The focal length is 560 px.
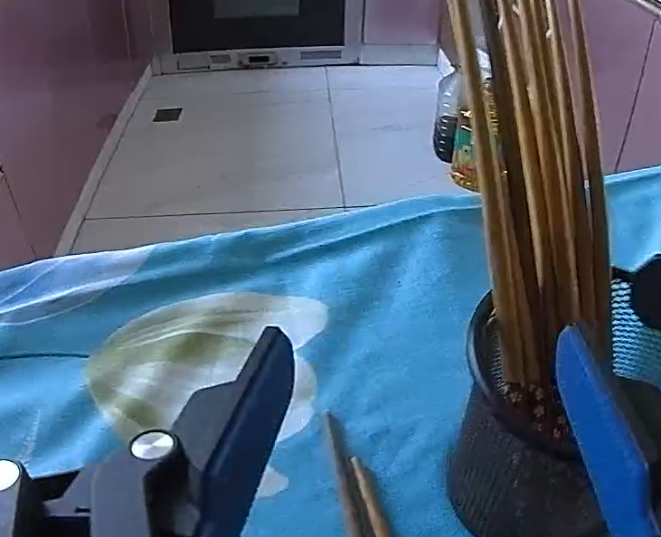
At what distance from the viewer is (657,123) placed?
2.687 ft

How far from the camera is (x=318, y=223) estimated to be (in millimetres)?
356

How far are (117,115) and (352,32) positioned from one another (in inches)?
41.26

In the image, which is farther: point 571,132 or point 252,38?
point 252,38

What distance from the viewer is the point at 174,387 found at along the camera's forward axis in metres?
0.27

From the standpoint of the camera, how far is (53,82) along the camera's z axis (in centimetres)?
126.9

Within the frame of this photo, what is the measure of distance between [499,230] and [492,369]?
46 mm

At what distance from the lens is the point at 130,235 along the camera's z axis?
1507 millimetres

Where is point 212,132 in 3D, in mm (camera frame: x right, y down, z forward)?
(-430, -470, 1915)

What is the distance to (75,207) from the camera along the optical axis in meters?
1.47

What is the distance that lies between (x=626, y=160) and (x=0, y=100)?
1.28 metres

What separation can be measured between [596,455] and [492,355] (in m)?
0.09

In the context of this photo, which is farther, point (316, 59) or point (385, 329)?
point (316, 59)

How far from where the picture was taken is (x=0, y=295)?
0.997ft

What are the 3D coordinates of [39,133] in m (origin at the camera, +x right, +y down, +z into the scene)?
(-0.725, -0.298, 1.203)

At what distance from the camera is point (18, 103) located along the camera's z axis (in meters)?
1.07

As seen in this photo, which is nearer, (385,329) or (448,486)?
(448,486)

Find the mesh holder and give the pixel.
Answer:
(536, 477)
